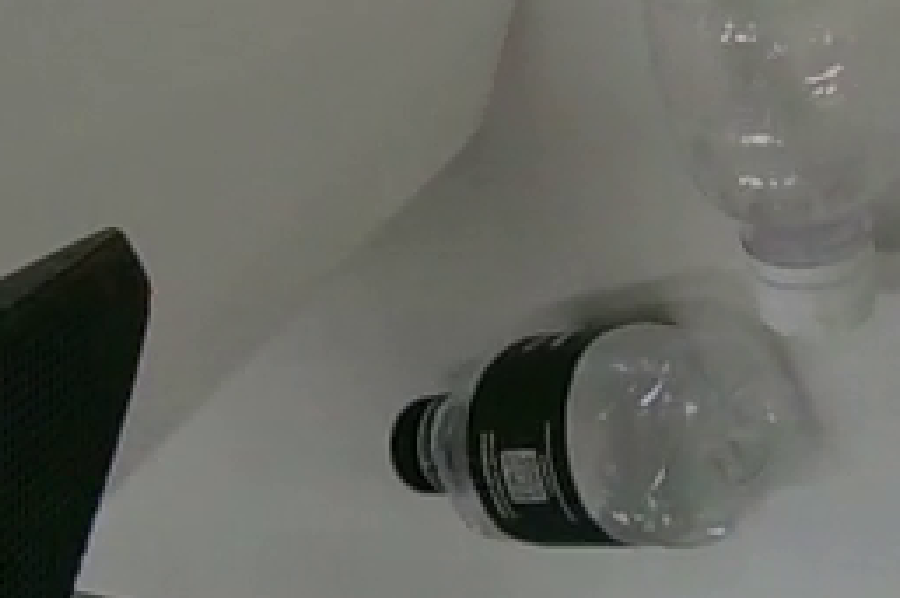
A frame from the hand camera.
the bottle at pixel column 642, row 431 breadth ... 5.8 centimeters
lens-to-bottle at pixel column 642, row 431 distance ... 36.5 centimeters
